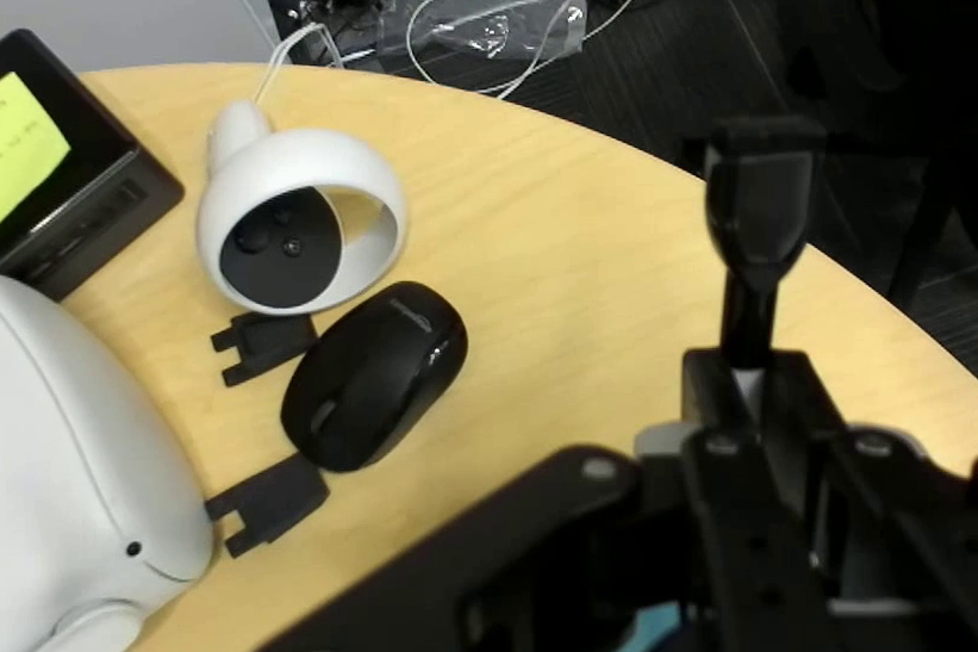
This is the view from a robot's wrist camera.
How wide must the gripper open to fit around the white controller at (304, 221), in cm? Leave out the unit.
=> 9.2
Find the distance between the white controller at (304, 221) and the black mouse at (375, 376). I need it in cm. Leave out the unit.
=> 9.1
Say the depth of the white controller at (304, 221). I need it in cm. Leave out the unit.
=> 42.2
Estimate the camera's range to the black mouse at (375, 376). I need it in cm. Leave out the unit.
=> 38.7
